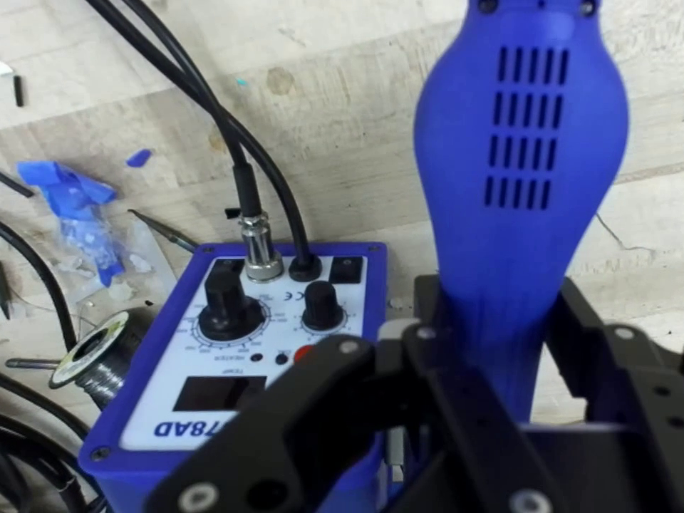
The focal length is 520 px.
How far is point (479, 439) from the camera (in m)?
0.084
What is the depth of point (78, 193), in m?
0.253
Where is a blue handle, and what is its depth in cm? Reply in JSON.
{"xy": [522, 109], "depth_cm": 12.0}
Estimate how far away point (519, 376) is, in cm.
15.9
